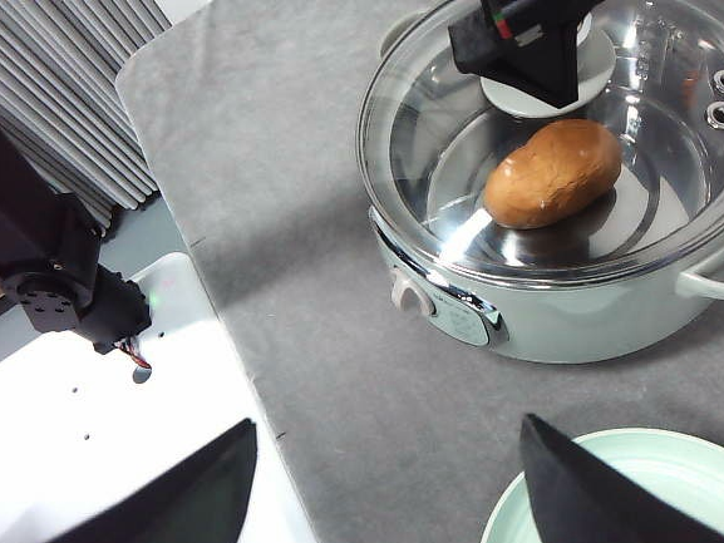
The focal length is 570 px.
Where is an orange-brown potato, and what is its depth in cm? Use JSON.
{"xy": [551, 172], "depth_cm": 36.0}
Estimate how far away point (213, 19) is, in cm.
70.2
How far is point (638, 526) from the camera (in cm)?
8.1
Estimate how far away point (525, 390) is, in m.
0.407
